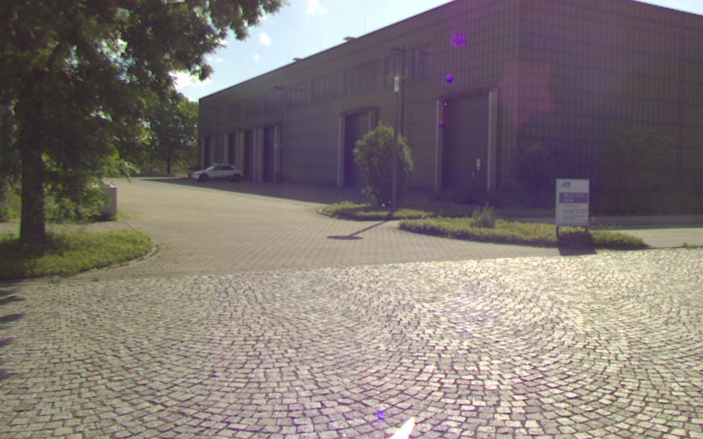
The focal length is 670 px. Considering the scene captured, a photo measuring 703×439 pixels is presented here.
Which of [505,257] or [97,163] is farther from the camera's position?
[505,257]

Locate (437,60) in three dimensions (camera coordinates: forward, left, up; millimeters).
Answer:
(36147, -4737, 8500)

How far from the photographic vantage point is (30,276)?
29.9 ft

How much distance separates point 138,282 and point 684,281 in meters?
7.61

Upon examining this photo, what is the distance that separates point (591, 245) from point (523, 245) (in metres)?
1.38

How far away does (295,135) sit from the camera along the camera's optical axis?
56.8m

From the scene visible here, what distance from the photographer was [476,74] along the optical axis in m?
32.8

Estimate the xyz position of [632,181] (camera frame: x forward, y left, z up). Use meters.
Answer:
(27.18, -11.80, 1.51)

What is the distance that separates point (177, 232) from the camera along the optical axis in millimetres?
15095

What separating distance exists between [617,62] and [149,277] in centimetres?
2950

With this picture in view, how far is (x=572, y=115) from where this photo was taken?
3136 cm

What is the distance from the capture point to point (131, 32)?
11721mm

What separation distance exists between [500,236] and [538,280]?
182 inches

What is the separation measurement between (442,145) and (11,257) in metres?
27.5

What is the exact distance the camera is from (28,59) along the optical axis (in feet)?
32.1

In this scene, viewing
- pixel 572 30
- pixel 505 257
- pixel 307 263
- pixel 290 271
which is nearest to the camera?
pixel 290 271

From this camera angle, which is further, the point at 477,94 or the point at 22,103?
the point at 477,94

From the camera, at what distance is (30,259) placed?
10.2 metres

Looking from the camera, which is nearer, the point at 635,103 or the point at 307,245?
the point at 307,245

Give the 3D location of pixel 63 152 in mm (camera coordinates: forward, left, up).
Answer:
(11014, 4474, 1039)

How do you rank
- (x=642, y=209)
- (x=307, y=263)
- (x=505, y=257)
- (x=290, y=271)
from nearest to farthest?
(x=290, y=271) < (x=307, y=263) < (x=505, y=257) < (x=642, y=209)

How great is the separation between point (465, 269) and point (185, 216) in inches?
450

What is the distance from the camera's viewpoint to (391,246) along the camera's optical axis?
13.3 meters
